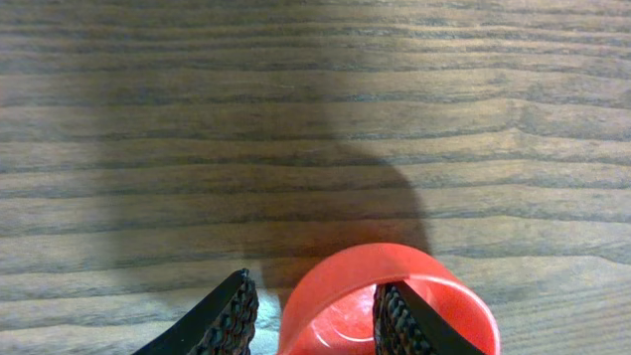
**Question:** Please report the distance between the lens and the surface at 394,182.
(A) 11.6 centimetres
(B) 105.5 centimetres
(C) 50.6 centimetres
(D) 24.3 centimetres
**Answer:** A

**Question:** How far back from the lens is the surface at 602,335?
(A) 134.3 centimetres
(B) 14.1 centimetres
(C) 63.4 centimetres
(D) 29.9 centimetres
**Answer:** B

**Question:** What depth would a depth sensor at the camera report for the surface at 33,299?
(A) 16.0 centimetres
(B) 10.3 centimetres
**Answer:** B

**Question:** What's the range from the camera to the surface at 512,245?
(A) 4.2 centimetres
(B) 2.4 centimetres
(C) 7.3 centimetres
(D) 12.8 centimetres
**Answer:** D

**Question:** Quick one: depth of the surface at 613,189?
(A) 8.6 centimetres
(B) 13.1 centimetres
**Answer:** B

